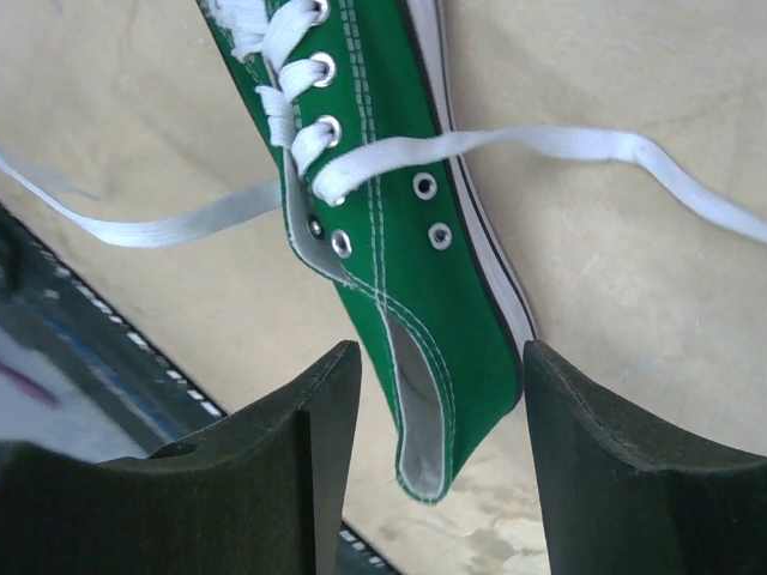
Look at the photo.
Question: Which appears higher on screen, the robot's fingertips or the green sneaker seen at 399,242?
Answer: The green sneaker seen at 399,242

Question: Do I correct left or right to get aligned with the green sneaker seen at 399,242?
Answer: Left

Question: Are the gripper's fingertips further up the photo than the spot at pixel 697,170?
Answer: No

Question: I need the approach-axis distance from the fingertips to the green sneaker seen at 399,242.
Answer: Around 3.1 cm

